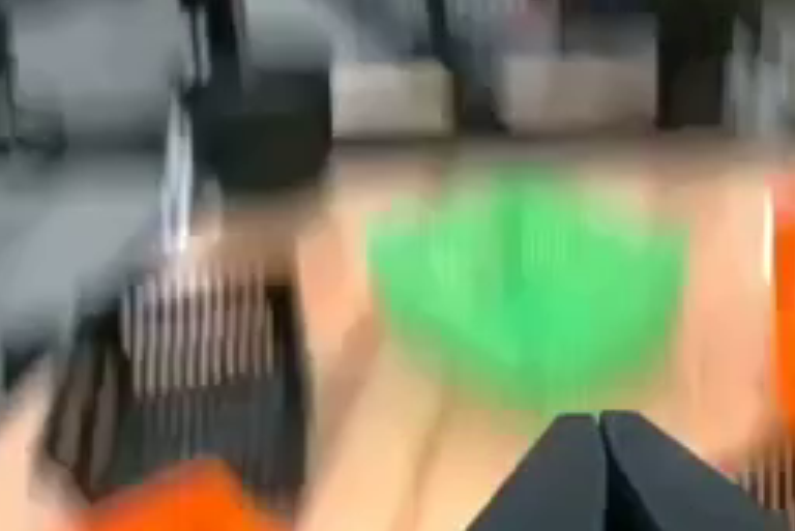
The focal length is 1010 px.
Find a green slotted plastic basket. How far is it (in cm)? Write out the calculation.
Location: (529, 284)
Edges: (373, 232), (666, 343)
Apparent size = sqrt((666 - 373)^2 + (343 - 232)^2) = 313 px
Real size: about 16.6 cm
Distance = focal length * real size / apparent size = 1010 * 16.6 / 313 = 53.6 cm
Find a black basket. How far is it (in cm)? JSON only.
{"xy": [184, 386], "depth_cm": 51.5}
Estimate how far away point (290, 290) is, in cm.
51.5
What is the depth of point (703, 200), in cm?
66.7
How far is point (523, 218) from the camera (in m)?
0.58
